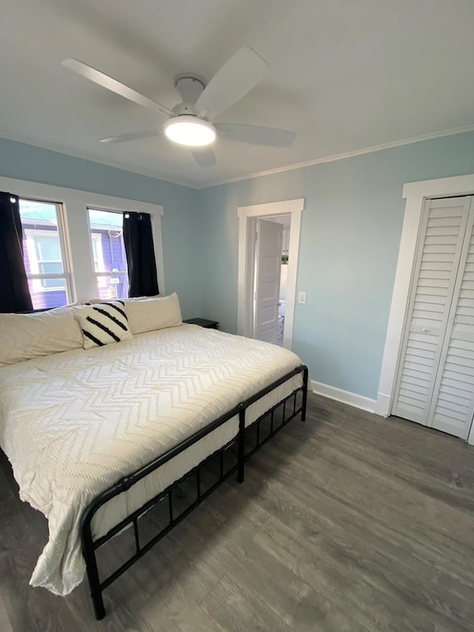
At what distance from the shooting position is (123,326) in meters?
2.62

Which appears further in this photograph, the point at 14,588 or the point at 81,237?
the point at 81,237

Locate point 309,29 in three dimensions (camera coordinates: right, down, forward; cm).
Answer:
(32, -125, 119)

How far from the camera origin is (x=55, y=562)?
0.97 metres

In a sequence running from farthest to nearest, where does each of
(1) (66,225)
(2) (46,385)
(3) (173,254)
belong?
(3) (173,254) → (1) (66,225) → (2) (46,385)

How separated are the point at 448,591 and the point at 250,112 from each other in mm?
2906

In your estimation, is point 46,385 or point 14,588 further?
point 46,385

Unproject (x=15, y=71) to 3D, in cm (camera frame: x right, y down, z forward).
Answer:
(-121, -133, 150)

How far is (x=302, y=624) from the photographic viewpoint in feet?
3.63

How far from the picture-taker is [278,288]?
4.27 meters

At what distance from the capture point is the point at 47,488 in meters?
1.06

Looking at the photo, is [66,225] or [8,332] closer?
[8,332]

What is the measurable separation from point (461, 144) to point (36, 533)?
3.79 meters

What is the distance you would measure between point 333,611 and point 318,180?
3.14 m

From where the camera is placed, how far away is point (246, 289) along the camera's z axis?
3630 mm

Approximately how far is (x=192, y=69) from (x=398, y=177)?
184 cm

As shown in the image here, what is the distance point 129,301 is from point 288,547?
249 centimetres

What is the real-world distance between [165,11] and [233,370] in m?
1.83

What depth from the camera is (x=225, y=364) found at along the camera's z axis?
6.55 feet

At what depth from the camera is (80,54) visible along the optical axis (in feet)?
4.51

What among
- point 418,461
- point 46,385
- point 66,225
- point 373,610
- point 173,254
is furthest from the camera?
point 173,254

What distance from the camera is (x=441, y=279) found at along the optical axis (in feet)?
7.29

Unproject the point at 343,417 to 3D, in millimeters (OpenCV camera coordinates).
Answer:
(1049, 1003, 2597)
